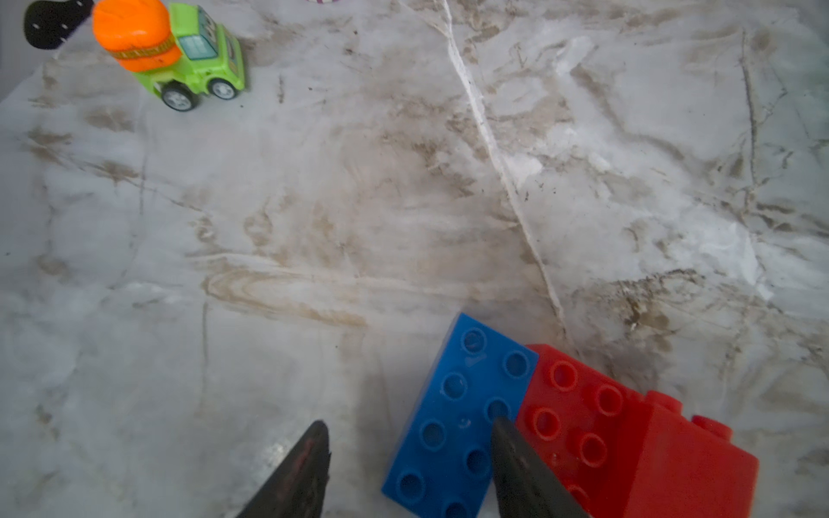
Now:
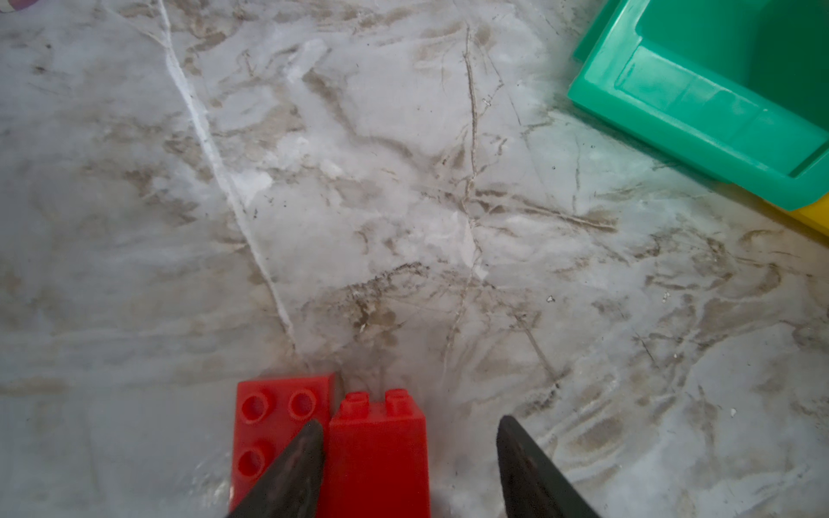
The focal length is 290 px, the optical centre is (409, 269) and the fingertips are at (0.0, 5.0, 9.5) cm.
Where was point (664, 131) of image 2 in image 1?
out of view
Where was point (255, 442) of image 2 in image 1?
[558, 409]
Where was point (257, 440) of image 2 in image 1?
[560, 409]
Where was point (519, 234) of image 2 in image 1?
[810, 258]
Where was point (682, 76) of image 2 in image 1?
out of view
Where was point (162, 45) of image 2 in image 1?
[444, 35]
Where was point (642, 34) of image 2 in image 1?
out of view
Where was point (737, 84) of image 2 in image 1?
out of view
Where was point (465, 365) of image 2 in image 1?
[748, 390]
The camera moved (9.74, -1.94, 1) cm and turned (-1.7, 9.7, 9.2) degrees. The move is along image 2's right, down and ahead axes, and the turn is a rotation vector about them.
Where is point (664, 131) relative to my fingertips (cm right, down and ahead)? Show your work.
Same point in image 1: out of view, so can't triangulate
Estimated depth ≈ 13.5 cm
Right of the camera ≈ 11.9 cm
Down from the camera ≈ -6.0 cm
From the fingertips = (right, down, depth) - fingertips = (11.9, -6.0, 13.5) - (0.0, 5.0, 9.5) = (11.9, -11.0, 4.0) cm
Is that point where the fingertips would close? no
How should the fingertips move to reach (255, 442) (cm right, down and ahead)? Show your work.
Same point in image 1: (558, 409)
Lens distortion: small
Without the rotation = (558, 409) rotated by (1.7, -9.7, -9.2) degrees = (517, 369)
Disparity in x = 517 - 255 = 262 px
Pixels from centre = 517 - 409 = 108 px
Depth = (focal length · move right - pixels from centre · move ahead) / disparity = (290 · 9.74 - 108 · 1) / 262 = (2824.6 - 108) / 262 = 2716.6 / 262 = 10.4 cm
Right of the camera ≈ -5.6 cm
Down from the camera ≈ 5.8 cm
From the fingertips = (right, down, depth) - fingertips = (-5.6, 5.8, 10.4) - (0.0, 5.0, 9.5) = (-5.6, 0.8, 0.9) cm
Is that point where the fingertips would close? no
